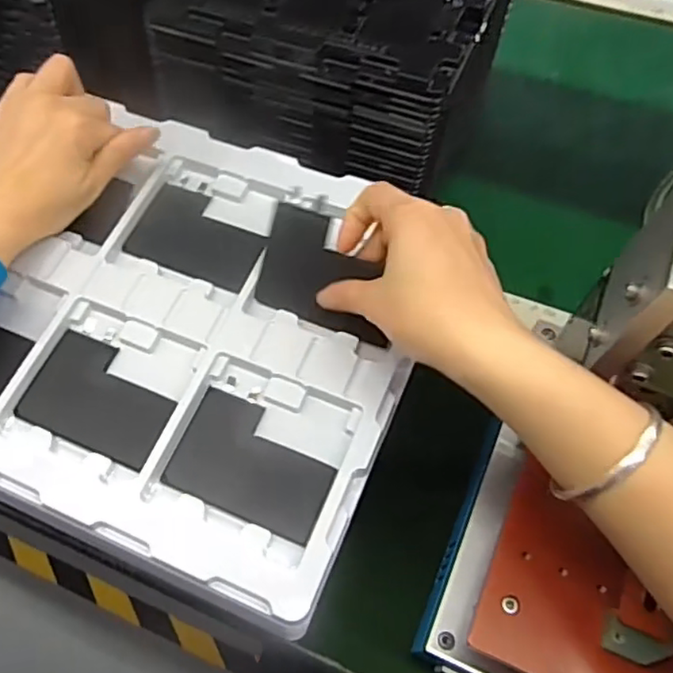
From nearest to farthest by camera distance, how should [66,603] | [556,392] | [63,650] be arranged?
[556,392], [63,650], [66,603]

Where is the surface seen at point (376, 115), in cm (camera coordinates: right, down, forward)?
(2.2, -14.4, 43.4)

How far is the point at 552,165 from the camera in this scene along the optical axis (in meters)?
0.66

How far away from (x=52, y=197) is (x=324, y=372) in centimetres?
19.7

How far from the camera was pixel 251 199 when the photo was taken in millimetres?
436

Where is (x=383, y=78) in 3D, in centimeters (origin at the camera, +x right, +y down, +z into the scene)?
(2.4, -15.8, 40.9)

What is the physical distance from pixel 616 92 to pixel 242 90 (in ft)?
1.40

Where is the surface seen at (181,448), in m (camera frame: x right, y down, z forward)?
(-0.091, 0.065, 0.344)

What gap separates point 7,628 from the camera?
0.86 meters

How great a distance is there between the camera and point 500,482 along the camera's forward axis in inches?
15.89

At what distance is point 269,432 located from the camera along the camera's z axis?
0.35 metres

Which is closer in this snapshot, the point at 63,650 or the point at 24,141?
the point at 24,141

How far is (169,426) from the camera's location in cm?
34.2

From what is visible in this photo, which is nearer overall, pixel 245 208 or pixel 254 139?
pixel 245 208

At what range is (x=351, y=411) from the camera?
1.179 ft

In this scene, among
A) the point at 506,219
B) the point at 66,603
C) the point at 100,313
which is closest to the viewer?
the point at 100,313

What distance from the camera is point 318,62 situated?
1.390 ft

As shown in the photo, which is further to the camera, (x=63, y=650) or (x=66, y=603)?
(x=66, y=603)

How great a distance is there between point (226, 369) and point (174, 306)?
0.05 meters

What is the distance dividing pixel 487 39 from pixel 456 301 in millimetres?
441

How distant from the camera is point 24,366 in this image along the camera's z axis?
356 millimetres

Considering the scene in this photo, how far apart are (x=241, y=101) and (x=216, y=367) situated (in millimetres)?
211

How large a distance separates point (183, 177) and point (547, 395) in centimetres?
29.4
